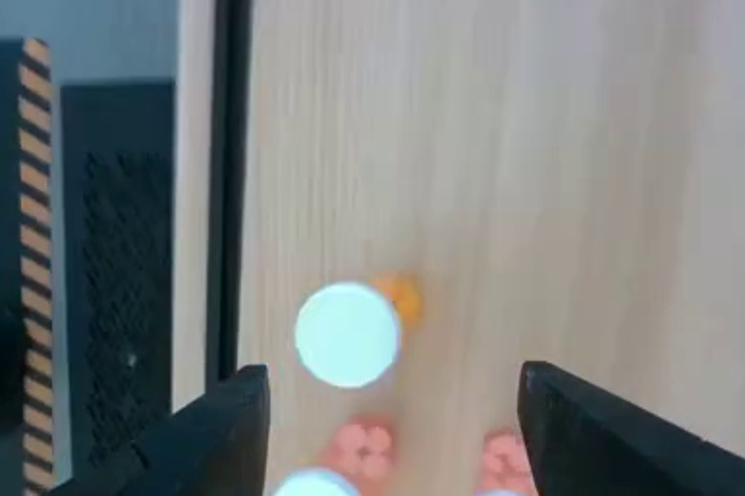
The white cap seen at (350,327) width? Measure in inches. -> ~1.1 inches
